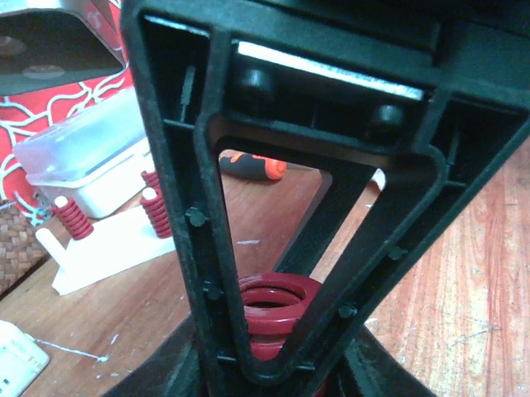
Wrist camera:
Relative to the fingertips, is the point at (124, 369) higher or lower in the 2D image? The point at (124, 369) is lower in the 2D image.
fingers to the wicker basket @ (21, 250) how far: Around 43 cm, I'd say.
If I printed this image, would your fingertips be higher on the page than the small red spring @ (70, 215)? No.
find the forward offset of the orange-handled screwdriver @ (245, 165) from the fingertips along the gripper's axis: Roughly 37 cm ahead of the tips.
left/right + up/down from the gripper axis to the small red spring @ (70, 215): Aligning the claw with the small red spring @ (70, 215) in the gripper's own frame takes 26 cm left and 12 cm down.
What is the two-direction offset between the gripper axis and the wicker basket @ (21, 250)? The sideways and vertical offset from the gripper's axis to the wicker basket @ (21, 250) is 31 cm left and 15 cm down.
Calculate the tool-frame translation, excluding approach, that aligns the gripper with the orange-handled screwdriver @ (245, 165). It's 4 cm left and 8 cm down in the gripper's frame.
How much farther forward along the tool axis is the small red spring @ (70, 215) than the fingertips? Something like 29 cm.
